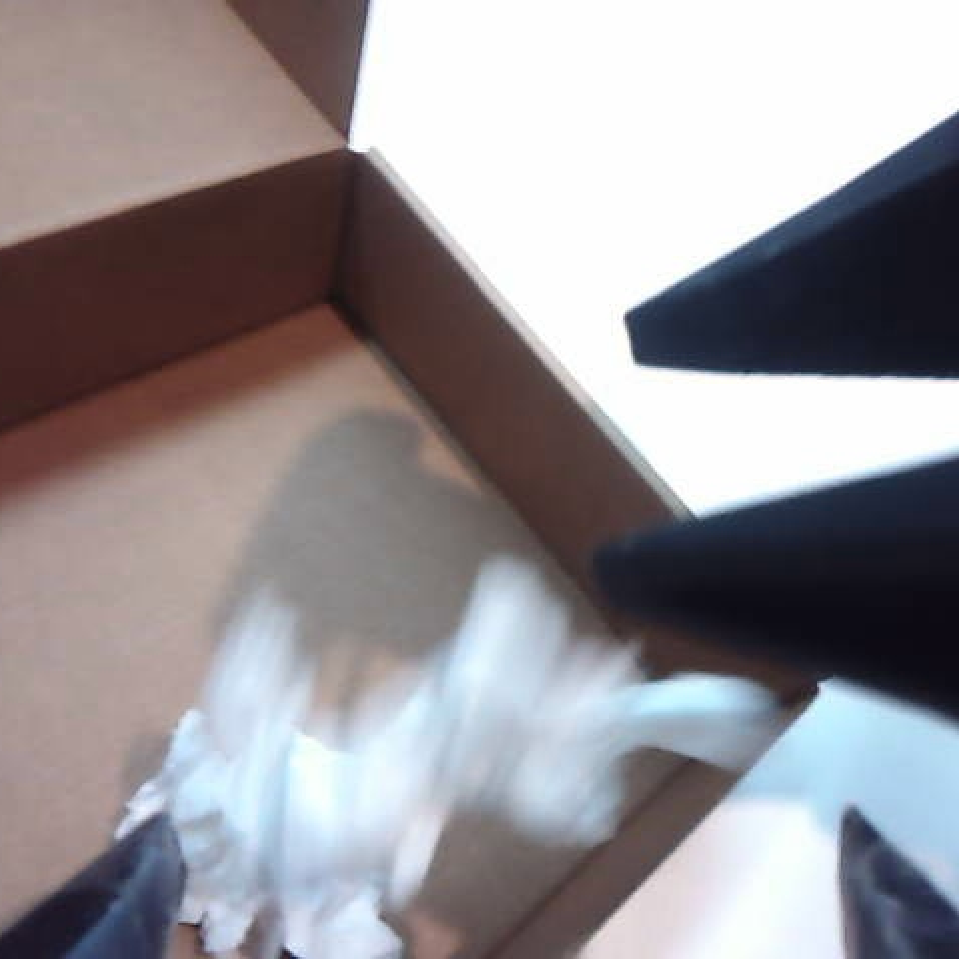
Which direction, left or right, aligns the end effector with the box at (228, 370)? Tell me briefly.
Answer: left
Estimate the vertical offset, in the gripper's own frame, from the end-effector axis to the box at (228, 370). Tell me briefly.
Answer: It's 0.021 m down in the gripper's frame.
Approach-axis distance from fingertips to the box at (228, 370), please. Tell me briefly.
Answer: Around 0.183 m forward.
